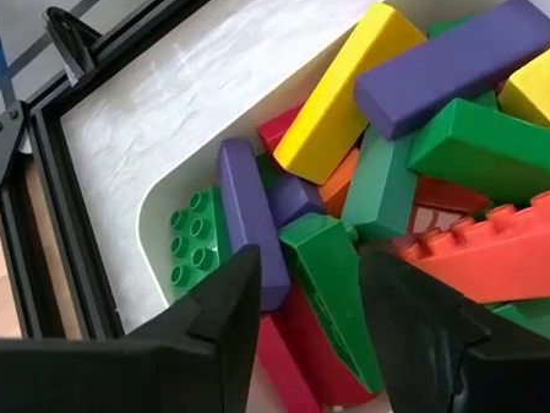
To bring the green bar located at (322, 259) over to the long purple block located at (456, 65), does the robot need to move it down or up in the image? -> Up
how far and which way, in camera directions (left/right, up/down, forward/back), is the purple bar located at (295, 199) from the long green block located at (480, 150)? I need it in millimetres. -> 54 millimeters to the left, 16 millimeters down, 53 millimeters forward
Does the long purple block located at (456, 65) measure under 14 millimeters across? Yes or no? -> No
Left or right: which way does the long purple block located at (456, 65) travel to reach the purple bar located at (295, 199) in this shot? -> Left
